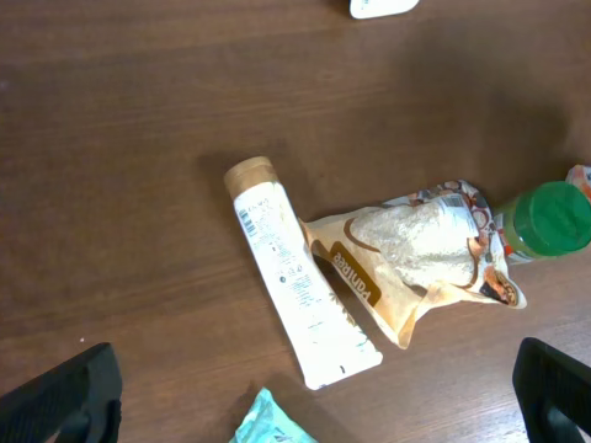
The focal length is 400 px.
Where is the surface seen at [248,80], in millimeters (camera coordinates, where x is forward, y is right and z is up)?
(438, -51, 153)

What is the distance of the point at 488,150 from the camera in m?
0.444

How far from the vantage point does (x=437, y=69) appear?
464 mm

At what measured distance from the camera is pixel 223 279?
38.6 centimetres

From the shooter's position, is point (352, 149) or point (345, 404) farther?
point (352, 149)

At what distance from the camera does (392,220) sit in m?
0.389

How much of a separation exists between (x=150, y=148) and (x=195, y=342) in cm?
19.7

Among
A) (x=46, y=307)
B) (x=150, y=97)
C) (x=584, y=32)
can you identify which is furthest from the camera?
(x=584, y=32)

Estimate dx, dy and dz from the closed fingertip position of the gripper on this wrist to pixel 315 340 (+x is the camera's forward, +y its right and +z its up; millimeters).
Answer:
(241, 12, -66)

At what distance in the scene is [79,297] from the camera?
1.219 feet

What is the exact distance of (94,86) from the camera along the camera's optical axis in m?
0.422

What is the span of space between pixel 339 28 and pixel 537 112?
258 mm

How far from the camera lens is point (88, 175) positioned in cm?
40.0

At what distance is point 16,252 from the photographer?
37.7 centimetres

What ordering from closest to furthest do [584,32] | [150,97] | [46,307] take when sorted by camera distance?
1. [46,307]
2. [150,97]
3. [584,32]

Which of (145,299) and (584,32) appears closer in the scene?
(145,299)

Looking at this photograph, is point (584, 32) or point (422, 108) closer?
point (422, 108)

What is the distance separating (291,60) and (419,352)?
34.0cm

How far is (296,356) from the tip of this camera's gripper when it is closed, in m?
0.294

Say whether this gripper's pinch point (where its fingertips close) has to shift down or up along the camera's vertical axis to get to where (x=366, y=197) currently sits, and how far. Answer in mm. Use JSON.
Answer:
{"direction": "up", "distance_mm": 59}

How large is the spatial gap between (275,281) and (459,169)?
0.244 metres

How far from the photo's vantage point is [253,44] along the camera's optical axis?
1.473 feet

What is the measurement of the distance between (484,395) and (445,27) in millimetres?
422

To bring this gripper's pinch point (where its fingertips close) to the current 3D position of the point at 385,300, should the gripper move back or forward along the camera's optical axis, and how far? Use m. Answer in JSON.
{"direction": "forward", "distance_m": 0.233}

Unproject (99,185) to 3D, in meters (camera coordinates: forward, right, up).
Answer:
(0.398, -0.190, 0.035)

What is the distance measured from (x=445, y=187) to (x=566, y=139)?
0.176 m

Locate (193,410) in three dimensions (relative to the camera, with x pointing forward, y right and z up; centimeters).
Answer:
(35.7, -8.9, -16.7)
